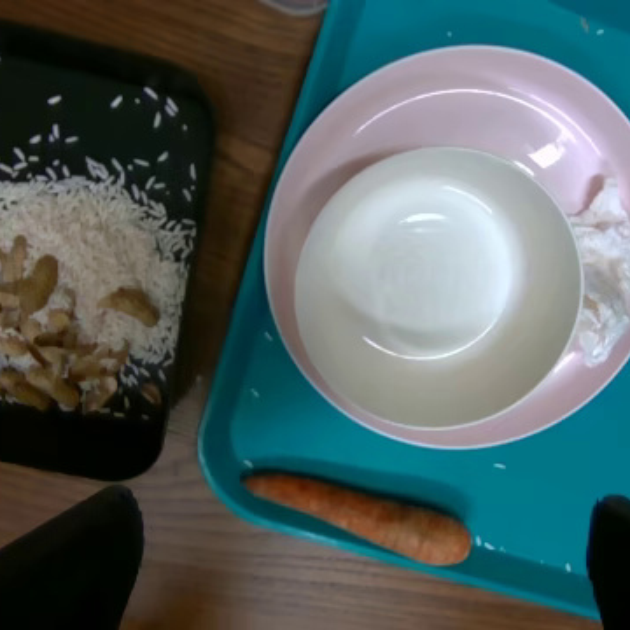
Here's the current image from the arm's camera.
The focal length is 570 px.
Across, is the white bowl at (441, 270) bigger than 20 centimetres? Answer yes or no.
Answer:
no
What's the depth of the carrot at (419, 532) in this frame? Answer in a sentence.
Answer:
The carrot at (419, 532) lies at roughly 29.3 centimetres from the camera.
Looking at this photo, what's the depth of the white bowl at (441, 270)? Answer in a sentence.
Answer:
The white bowl at (441, 270) is at a depth of 27.8 centimetres.
